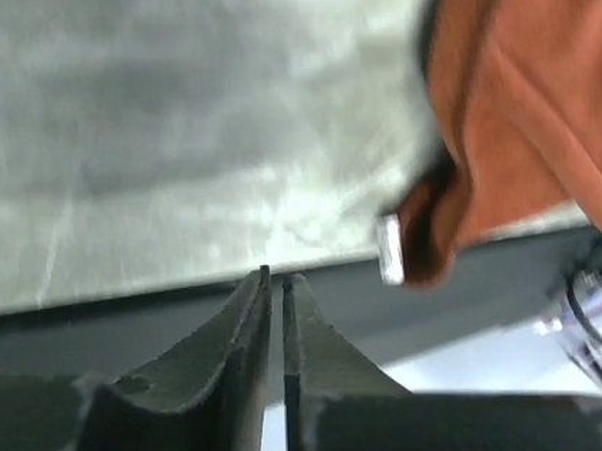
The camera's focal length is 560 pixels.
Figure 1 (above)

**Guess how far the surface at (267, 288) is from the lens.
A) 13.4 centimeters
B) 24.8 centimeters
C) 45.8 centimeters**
A

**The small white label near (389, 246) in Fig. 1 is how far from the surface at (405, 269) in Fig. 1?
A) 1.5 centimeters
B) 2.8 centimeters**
A

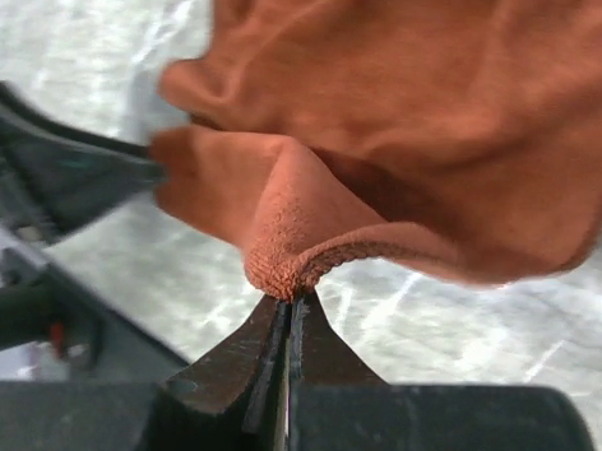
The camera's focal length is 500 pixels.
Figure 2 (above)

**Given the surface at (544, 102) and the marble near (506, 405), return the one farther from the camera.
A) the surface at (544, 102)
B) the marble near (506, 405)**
A

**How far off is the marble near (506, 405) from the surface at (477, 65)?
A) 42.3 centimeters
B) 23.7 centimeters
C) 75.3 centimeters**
B

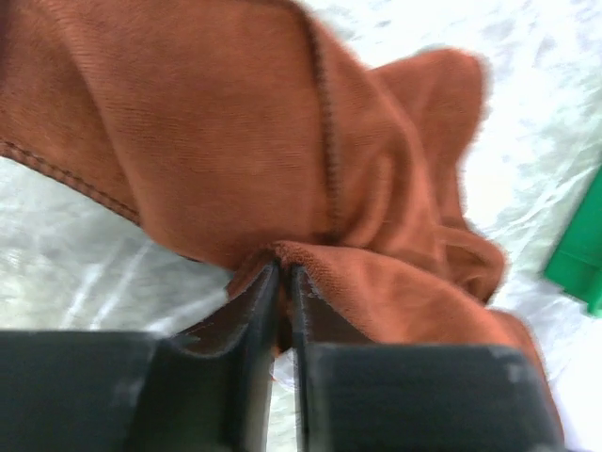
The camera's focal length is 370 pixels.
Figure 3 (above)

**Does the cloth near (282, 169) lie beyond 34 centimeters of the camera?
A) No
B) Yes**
A

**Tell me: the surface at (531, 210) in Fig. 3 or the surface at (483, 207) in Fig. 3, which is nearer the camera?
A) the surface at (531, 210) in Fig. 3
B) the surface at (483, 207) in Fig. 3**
B

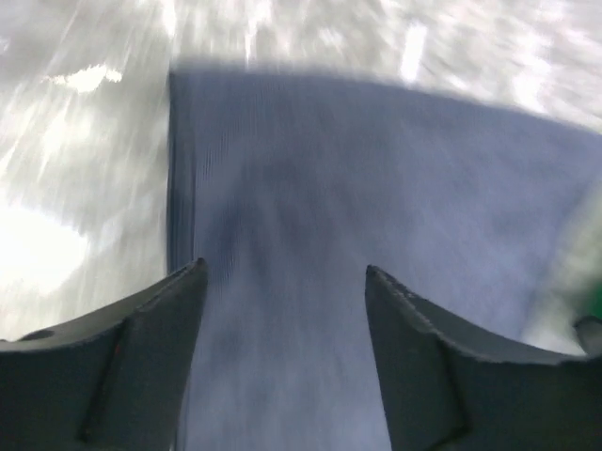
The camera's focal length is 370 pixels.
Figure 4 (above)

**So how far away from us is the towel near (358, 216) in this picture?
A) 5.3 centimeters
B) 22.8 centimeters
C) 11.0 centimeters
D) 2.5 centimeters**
B

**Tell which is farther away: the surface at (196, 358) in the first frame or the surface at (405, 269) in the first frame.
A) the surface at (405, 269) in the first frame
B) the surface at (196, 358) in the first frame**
A

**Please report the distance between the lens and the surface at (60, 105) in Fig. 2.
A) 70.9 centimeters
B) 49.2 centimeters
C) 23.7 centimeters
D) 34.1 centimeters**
B

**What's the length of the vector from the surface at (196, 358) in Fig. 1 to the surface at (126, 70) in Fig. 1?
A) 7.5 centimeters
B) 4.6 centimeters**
A

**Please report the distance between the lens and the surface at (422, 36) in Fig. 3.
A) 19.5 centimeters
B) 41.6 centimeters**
A

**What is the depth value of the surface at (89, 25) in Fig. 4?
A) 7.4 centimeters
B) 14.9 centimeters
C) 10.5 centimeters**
B

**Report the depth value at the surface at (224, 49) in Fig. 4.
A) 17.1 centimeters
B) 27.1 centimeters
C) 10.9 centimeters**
A

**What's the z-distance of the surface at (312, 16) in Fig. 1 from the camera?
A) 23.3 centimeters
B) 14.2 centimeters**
B

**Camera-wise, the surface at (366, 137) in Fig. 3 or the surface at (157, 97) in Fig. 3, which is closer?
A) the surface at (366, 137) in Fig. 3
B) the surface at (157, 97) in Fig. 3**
B

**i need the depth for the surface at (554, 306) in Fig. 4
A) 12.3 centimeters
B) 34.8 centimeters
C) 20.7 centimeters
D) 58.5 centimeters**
B

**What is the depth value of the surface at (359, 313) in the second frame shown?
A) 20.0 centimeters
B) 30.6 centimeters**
B

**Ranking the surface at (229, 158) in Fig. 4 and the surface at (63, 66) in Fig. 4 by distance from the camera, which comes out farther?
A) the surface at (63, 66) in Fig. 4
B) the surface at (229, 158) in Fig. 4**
B

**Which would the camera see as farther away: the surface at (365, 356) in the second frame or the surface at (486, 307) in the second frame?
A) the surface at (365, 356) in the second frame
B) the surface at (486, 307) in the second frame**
A

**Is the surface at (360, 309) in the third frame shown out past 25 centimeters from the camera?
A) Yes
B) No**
B

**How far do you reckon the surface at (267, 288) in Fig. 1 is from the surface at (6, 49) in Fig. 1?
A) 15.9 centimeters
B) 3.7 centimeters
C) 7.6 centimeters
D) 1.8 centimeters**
C

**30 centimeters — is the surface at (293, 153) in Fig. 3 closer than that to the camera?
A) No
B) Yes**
B

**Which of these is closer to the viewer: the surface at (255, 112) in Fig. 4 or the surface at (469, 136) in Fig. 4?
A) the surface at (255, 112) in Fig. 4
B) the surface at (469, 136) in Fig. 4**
A

